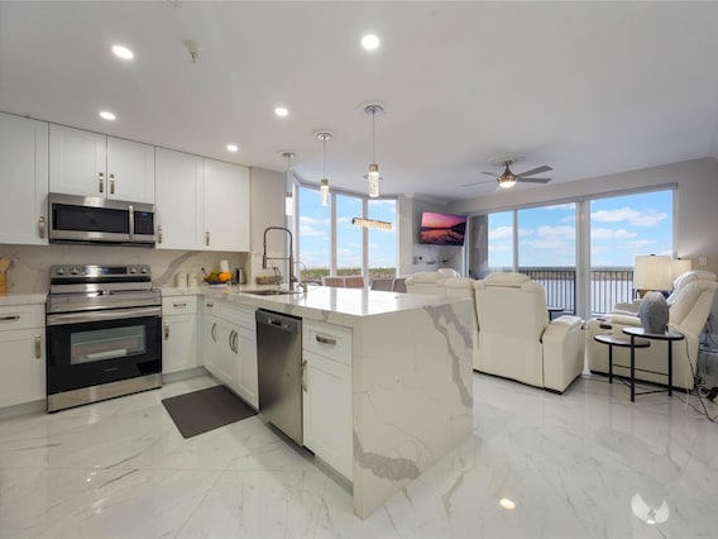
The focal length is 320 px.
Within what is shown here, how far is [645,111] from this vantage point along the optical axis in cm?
291

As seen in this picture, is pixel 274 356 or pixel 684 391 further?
pixel 684 391

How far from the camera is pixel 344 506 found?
149 cm

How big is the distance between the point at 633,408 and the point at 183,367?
3889 millimetres

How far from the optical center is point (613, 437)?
1.95m

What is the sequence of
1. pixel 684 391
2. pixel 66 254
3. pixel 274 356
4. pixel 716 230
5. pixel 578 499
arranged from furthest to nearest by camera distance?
pixel 716 230
pixel 66 254
pixel 684 391
pixel 274 356
pixel 578 499

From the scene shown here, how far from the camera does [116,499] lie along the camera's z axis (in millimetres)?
1624

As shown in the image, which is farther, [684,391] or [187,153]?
[187,153]

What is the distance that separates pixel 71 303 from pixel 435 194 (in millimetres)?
5792

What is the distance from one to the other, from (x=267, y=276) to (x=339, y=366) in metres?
2.72

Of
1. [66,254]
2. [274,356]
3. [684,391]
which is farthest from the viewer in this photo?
[66,254]

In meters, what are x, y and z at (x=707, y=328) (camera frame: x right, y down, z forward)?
(4.62, 0.77, 4.02)

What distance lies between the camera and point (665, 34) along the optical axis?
1913 millimetres

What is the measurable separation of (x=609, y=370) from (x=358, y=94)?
3204mm

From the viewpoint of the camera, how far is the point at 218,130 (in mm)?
2984

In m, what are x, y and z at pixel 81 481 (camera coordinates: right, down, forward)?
(-1.45, 1.12, 1.77)

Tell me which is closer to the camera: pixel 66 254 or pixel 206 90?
pixel 206 90

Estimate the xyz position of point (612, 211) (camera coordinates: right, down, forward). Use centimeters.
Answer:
(425, -96, 516)

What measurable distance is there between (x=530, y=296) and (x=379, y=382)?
1757 millimetres

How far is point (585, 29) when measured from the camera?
6.09 feet

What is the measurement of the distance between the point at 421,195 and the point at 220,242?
4268mm

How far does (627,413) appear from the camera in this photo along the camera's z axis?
225 centimetres

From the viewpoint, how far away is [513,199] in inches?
244
